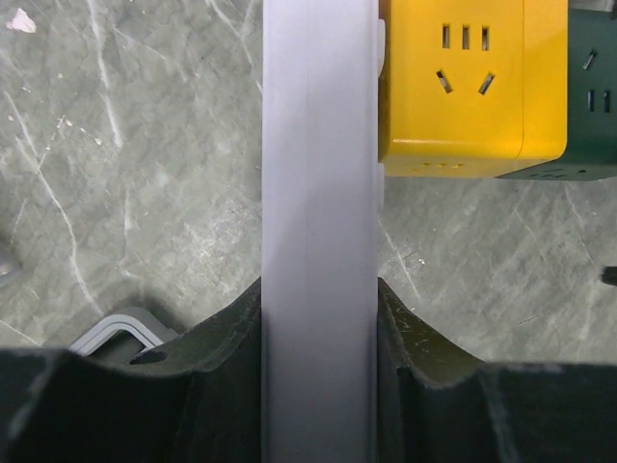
Relative to the camera, the surface at (24, 90) sits at a depth of 0.217 metres.
The range from the camera to the surface at (189, 24) is 0.209 metres.
The range from the camera to the surface at (521, 133) is 0.126 metres.
The camera is separated from the surface at (362, 364) by 0.104 metres.
